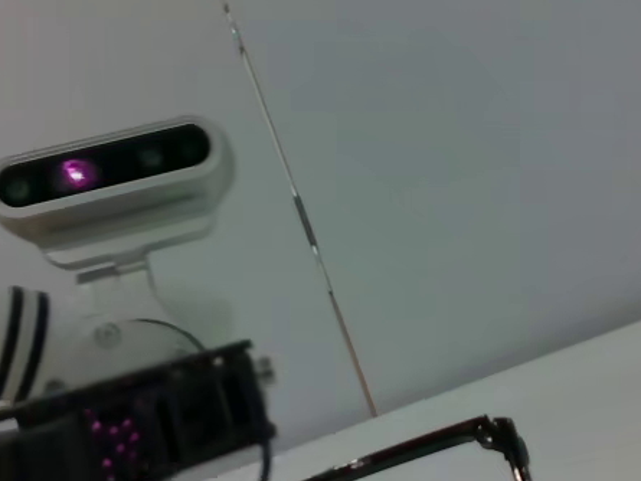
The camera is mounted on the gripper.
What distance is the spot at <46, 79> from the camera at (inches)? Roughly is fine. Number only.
27
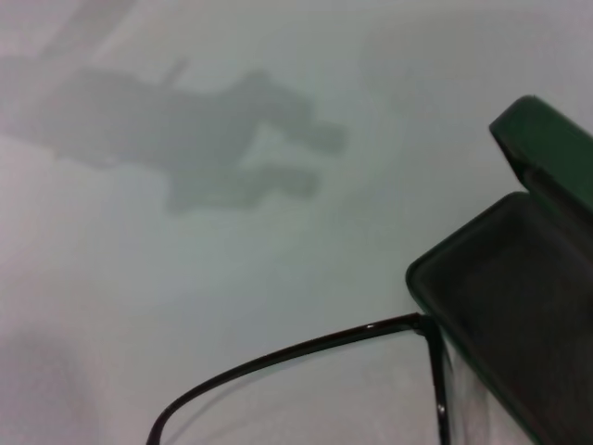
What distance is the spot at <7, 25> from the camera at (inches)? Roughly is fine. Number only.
16
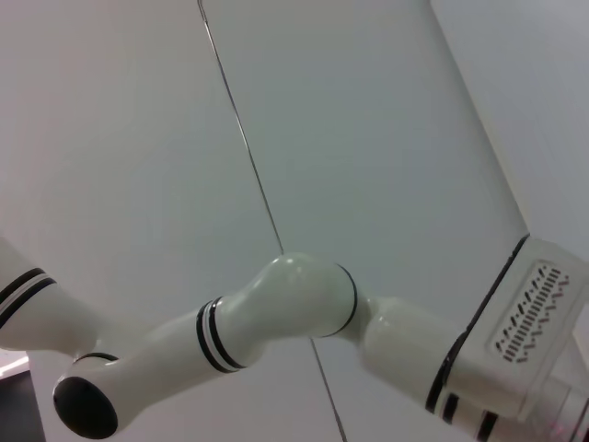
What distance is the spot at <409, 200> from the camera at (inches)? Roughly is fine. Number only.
35
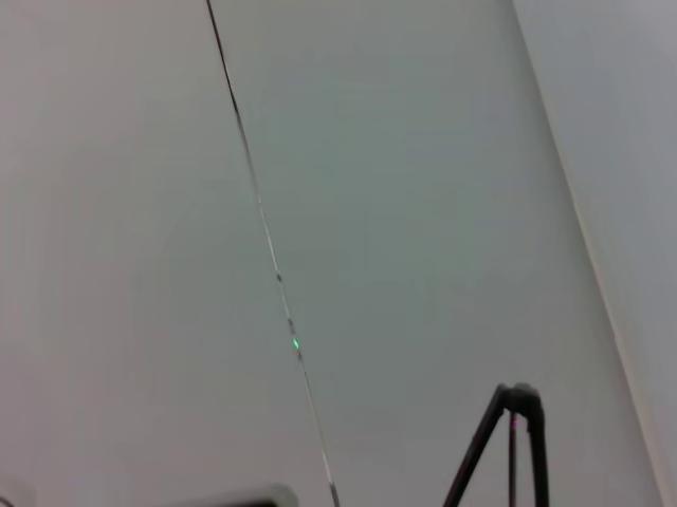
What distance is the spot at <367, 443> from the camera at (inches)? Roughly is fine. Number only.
30
